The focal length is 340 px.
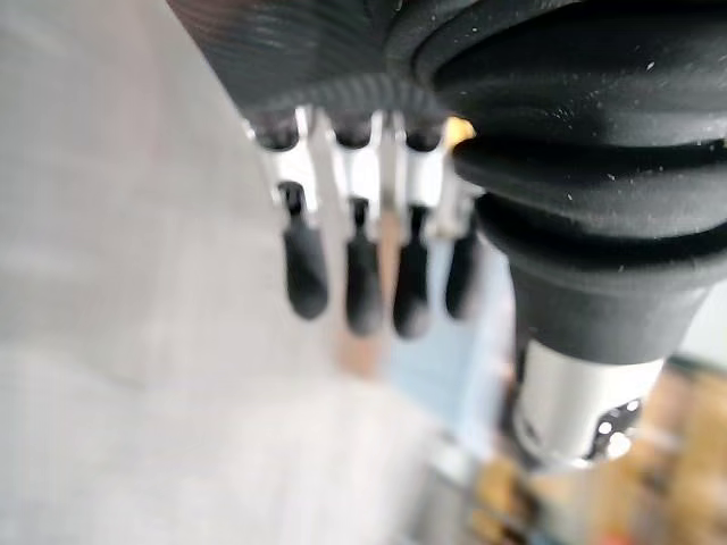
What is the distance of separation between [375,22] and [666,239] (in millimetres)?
71

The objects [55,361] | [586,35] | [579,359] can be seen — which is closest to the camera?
[586,35]

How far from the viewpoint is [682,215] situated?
0.180ft

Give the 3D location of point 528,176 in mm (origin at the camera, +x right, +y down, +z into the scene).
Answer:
(27, -19, 60)

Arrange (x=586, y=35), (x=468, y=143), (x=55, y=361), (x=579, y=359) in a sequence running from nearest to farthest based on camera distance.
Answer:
(x=586, y=35)
(x=468, y=143)
(x=579, y=359)
(x=55, y=361)

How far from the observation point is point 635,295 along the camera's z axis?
0.068 meters

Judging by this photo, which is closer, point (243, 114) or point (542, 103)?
point (542, 103)

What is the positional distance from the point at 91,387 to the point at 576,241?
76.4 centimetres

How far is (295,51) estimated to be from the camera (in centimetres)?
8.3

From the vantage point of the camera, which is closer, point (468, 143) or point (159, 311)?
point (468, 143)

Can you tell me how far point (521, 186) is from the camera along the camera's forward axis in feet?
0.204

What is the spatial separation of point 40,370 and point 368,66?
708 millimetres

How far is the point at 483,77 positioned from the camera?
60 mm

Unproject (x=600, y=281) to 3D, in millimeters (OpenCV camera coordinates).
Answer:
(43, -1, 65)

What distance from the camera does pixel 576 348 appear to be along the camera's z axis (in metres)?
0.097

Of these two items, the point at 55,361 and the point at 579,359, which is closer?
the point at 579,359

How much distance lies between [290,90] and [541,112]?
69mm

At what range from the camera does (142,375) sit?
64.8cm

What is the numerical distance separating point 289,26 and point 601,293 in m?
0.087

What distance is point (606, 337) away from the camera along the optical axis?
0.079m

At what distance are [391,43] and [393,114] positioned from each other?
0.110ft

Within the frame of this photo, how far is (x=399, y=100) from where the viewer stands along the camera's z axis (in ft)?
0.315

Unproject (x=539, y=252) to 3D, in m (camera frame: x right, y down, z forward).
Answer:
(0.034, -0.007, 0.070)
